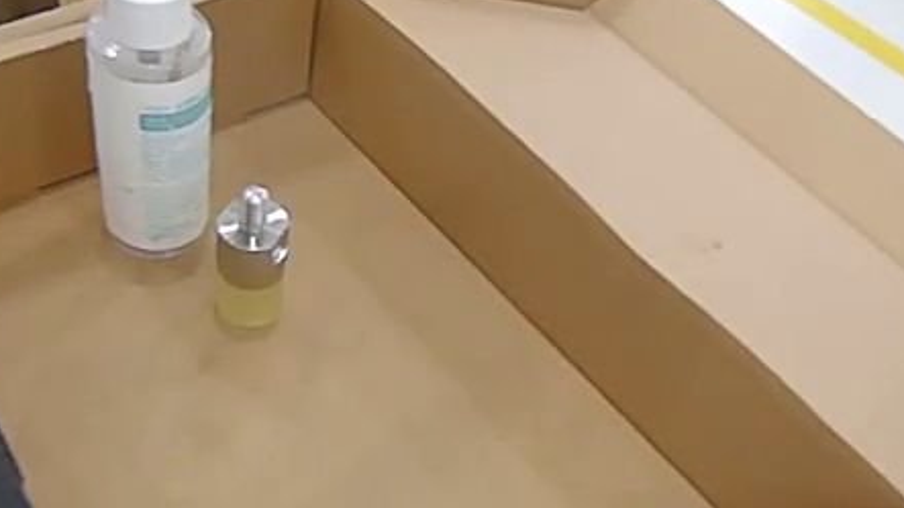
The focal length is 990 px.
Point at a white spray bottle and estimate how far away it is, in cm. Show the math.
Pixel: (143, 43)
Endpoints: (90, 75), (211, 75)
Size in pixels = 211 - 90 = 121 px
True size: about 3.9 cm
Depth = focal length * true size / size in pixels = 990 * 3.9 / 121 = 31.9 cm
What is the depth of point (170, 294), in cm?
38.0
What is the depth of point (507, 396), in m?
0.39
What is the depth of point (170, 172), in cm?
36.2
